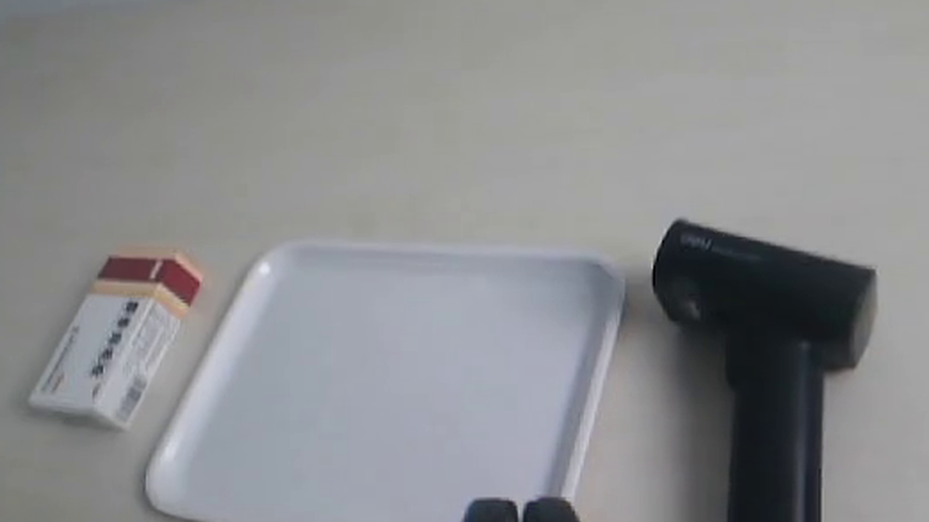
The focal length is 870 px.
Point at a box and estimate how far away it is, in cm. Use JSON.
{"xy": [114, 337], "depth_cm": 55.1}
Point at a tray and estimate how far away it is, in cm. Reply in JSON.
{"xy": [395, 391], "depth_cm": 50.1}
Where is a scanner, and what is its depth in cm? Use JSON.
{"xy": [776, 391], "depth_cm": 38.2}
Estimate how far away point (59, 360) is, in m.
0.56
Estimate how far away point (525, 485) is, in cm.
44.2
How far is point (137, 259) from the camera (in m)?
0.59
